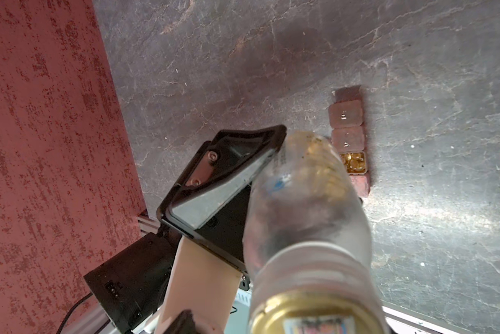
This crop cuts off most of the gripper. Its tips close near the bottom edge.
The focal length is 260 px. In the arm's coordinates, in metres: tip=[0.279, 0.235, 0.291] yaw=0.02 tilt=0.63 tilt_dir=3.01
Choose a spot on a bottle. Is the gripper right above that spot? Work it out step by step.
Bottle: at (320, 333)
Where the gripper would land: (408, 149)
Offset right in the picture ≈ 0.022 m (as if seen from straight overhead; perspective puts the point's pixel left of the landing spot)
Offset up in the picture ≈ 0.022 m (as if seen from straight overhead; perspective puts the point's pixel below the landing spot)
Picture right, in the arm's axes = (cos(yaw), sin(yaw)) = (cos(0.02), sin(0.02)) = (1.000, 0.020)
Picture up, in the arm's axes = (-sin(yaw), cos(yaw)) = (-0.020, 1.000)
Move = offset right · picture right + offset up · picture up = 0.022 · (1.000, 0.020) + 0.022 · (-0.020, 1.000) = (0.022, 0.022) m
Target = tip + move = (0.279, 0.235) + (0.022, 0.022) = (0.301, 0.257) m
Distance to move = √(0.022² + 0.022²) = 0.031 m
Lined up (within 0.02 m)? 0.031 ≥ 0.02, so no
